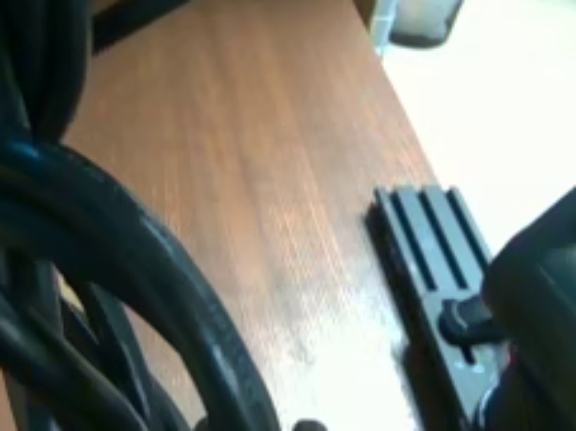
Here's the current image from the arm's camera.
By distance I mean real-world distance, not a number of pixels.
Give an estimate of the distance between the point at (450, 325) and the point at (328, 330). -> The vector from the point at (450, 325) to the point at (328, 330) has a length of 7.2 cm.
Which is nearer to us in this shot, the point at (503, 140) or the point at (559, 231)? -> Of the two, the point at (503, 140) and the point at (559, 231), the one nearest the camera is the point at (559, 231).
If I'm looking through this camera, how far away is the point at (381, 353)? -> The picture puts the point at (381, 353) at a depth of 48.2 cm.
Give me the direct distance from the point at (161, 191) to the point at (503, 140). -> Measured point to point, the point at (161, 191) and the point at (503, 140) are 162.5 cm apart.
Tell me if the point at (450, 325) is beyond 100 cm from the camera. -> no
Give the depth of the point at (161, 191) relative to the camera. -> In camera coordinates, the point at (161, 191) has a depth of 55.7 cm.
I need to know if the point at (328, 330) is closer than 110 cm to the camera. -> yes
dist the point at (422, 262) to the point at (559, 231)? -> The distance separating the point at (422, 262) and the point at (559, 231) is roughly 18.3 cm.
